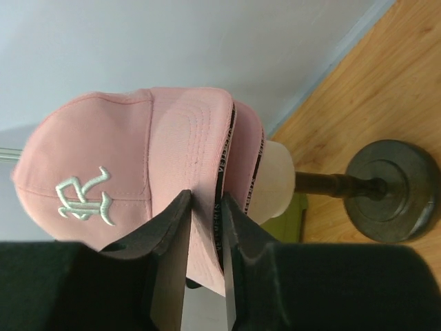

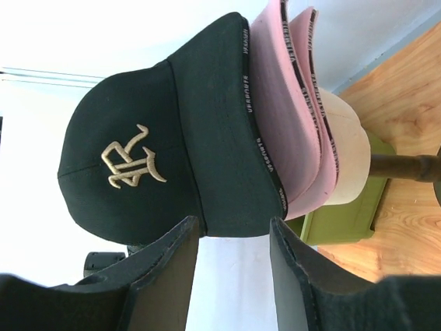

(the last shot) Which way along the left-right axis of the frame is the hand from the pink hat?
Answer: left
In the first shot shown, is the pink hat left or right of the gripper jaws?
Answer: left
